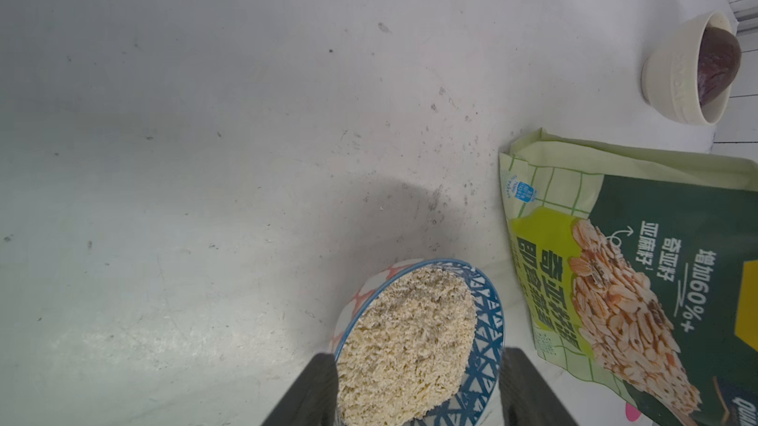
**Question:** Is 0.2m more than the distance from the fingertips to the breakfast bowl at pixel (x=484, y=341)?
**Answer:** Yes.

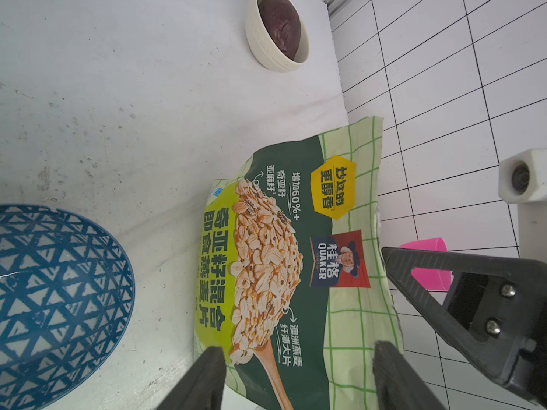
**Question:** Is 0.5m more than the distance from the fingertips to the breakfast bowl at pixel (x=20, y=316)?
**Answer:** Yes.

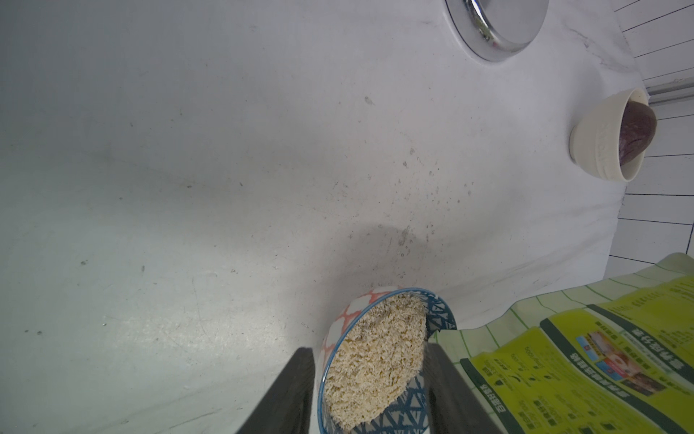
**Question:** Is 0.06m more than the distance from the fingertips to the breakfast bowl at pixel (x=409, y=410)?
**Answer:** No.

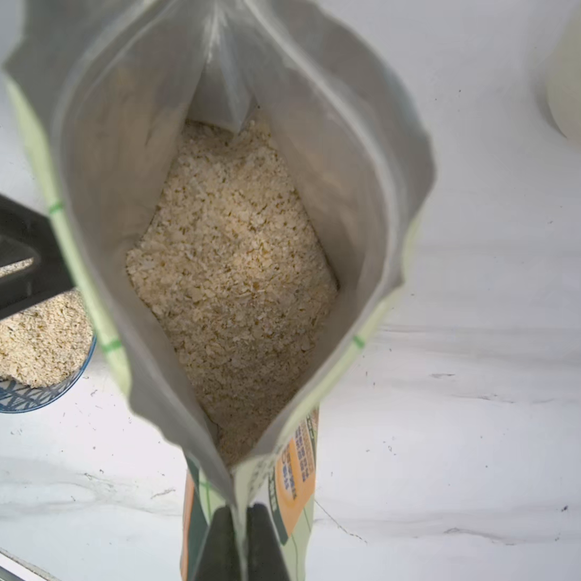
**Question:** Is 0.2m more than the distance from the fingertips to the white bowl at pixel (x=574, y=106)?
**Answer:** No.

